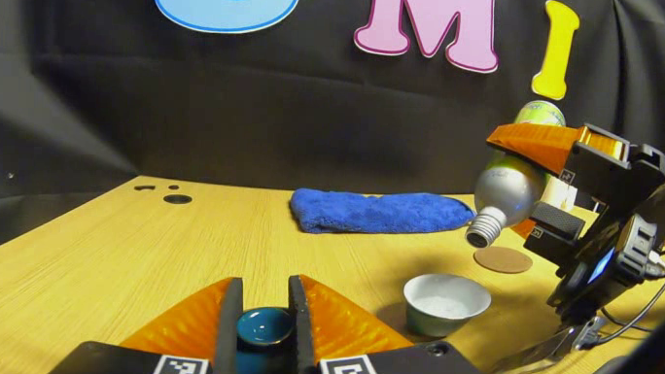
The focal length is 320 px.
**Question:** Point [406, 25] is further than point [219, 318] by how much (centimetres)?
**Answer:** about 45.0 cm

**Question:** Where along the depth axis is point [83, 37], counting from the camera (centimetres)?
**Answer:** about 39.6 cm

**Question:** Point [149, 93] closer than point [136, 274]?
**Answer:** no

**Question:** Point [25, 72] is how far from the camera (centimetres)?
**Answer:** about 36.7 cm

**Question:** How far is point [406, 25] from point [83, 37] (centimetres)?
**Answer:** about 67.0 cm

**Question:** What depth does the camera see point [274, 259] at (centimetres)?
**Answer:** about 37.8 cm

